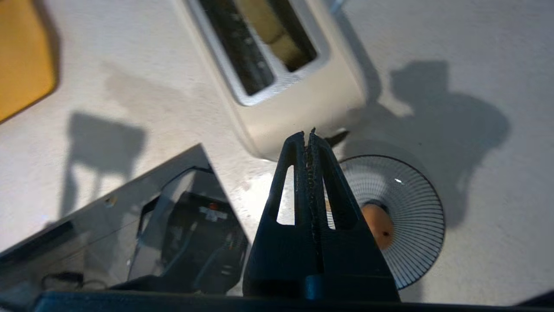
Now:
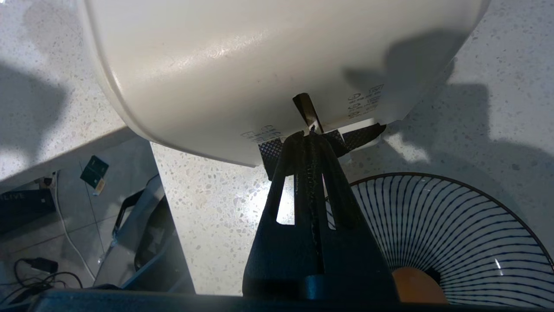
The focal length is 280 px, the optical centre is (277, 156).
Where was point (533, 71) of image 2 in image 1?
[423, 91]
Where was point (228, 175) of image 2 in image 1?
[261, 170]
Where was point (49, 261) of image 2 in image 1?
[74, 273]
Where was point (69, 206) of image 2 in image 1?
[85, 221]
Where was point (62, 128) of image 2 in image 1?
[145, 155]
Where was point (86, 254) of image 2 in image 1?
[108, 261]
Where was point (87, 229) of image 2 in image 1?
[106, 240]
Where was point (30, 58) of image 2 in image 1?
[115, 111]
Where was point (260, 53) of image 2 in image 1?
[298, 127]
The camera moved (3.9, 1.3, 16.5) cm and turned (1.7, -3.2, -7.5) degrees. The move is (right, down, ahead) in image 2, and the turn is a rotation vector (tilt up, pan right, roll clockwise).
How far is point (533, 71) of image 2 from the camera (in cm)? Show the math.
Same point in image 1: (423, 91)
Lens distortion: small
With the camera's turn undone = (423, 91) rotated by (-1.7, 3.2, 7.5) degrees = (450, 119)
Disparity in x = 450 - 533 = -83 px
Pixels from centre = 450 - 277 = 173 px
Depth = (focal length × move right - pixels from centre × move ahead) / disparity = (280 × 3.9 - 173 × 16.5) / (-83) = (1092 - 2854.5) / (-83) = -1762.5 / (-83) = 21.2 cm
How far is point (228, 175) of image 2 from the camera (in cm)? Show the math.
Same point in image 1: (261, 170)
Lens distortion: small
With the camera's turn undone = (261, 170) rotated by (-1.7, 3.2, 7.5) degrees = (274, 177)
Disparity in x = 274 - 228 = 46 px
Pixels from centre = 274 - 277 = -3 px
Depth = (focal length × move right - pixels from centre × move ahead) / disparity = (280 × 3.9 - (-3) × 16.5) / 46 = (1092 - (-49.5)) / 46 = 1141.5 / 46 = 24.8 cm
